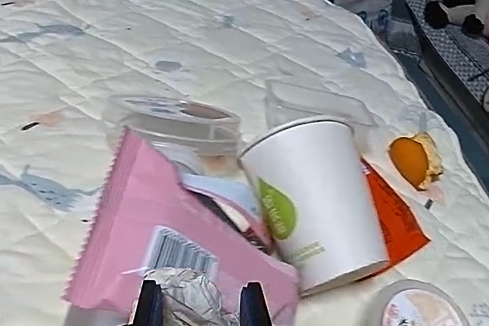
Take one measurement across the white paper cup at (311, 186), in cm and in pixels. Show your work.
True size ≈ 8.8 cm
Edges: (286, 123), (350, 281)
Size in pixels = √((350 - 286)² + (281 - 123)²) = 170 px
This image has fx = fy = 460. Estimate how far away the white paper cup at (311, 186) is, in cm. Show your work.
Distance from the camera = focal length · true size / size in pixels = 460 · 8.8 / 170 = 23.8 cm
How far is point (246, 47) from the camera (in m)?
0.457
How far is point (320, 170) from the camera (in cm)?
23.3
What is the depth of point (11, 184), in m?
0.273
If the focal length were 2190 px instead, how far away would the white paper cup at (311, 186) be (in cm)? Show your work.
Distance from the camera = focal length · true size / size in pixels = 2190 · 8.8 / 170 = 113.4 cm
